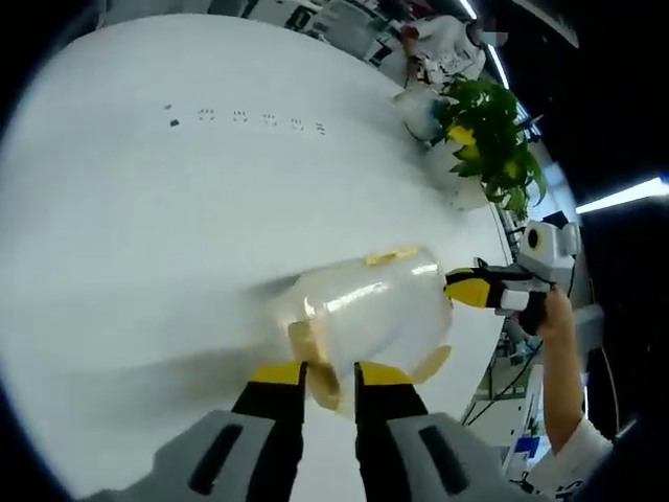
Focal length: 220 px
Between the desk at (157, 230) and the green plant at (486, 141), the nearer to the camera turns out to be the desk.
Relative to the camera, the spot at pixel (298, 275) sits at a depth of 0.21 meters.
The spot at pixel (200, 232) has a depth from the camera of 0.16 meters.
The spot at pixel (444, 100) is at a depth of 0.40 meters.
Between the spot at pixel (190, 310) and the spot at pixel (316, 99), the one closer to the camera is the spot at pixel (190, 310).
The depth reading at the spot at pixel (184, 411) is 0.11 meters.
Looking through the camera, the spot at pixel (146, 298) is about 0.12 meters away.
